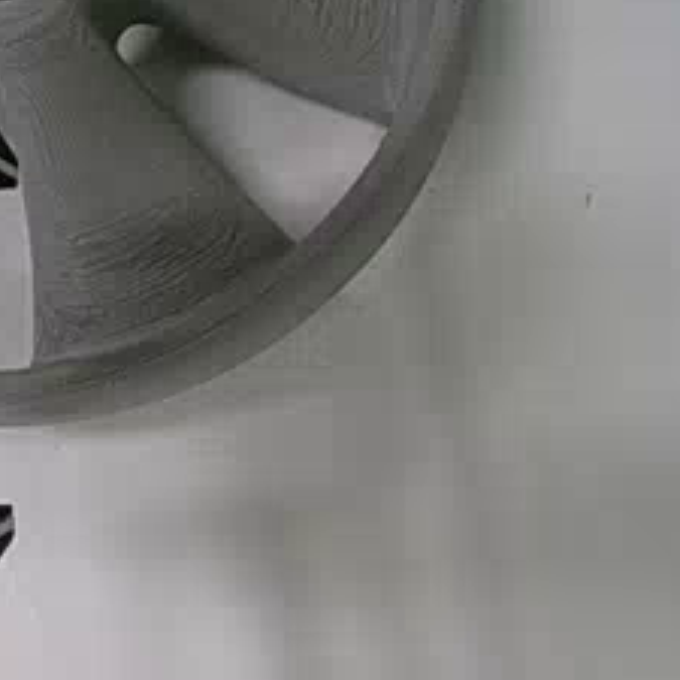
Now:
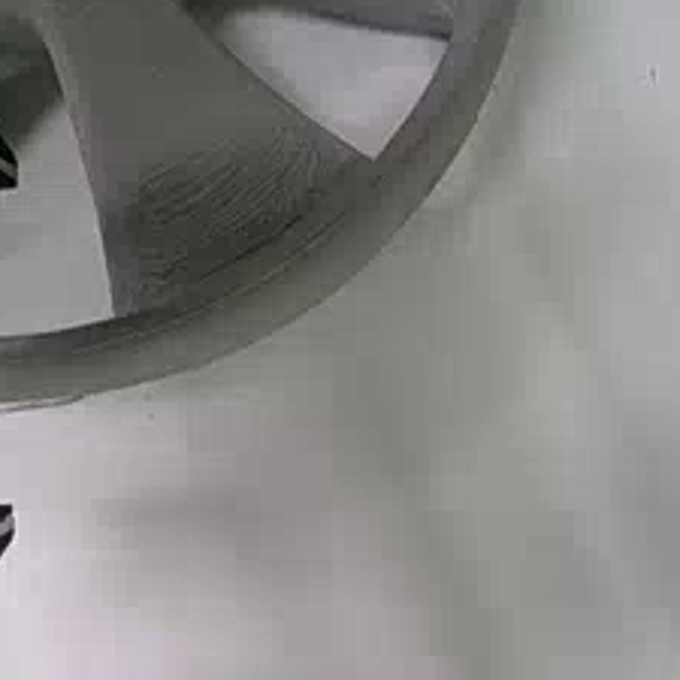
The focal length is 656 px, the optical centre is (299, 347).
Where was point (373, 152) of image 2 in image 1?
[298, 237]
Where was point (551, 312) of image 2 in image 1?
[438, 408]
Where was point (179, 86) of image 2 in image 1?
[123, 153]
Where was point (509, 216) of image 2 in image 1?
[417, 311]
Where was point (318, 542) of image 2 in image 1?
[193, 578]
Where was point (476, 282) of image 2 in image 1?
[375, 368]
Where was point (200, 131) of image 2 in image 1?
[138, 197]
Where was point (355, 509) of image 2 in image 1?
[229, 555]
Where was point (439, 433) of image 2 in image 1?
[316, 501]
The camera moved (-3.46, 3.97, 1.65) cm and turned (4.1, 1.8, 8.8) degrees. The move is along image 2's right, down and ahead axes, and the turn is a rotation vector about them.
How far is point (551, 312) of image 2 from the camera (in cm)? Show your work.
In image 1: (438, 408)
Lens distortion: small
Corrected for the turn = (438, 408) rotated by (-4.1, -1.8, -8.8) degrees = (429, 434)
Shift in x = 429 - 551 = -122 px
Pixels from centre = 429 - 299 = 130 px
Depth = (focal length · move right - pixels from centre · move ahead) / shift = (656 · (-3.46) - 130 · 1.65) / (-122) = (-2269.76 - 214.5) / (-122) = -2484.26 / (-122) = 20.4 cm
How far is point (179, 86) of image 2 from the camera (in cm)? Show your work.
In image 1: (123, 153)
Lens distortion: small
Corrected for the turn = (123, 153) rotated by (-4.1, -1.8, -8.8) degrees = (80, 232)
Shift in y = 232 - 86 = 146 px
Pixels from centre = 232 - 347 = -115 px
Depth = (focal length · move down - pixels from centre · move ahead) / shift = (656 · 3.97 - (-115) · 1.65) / 146 = (2604.32 - (-189.75)) / 146 = 2794.07 / 146 = 19.1 cm
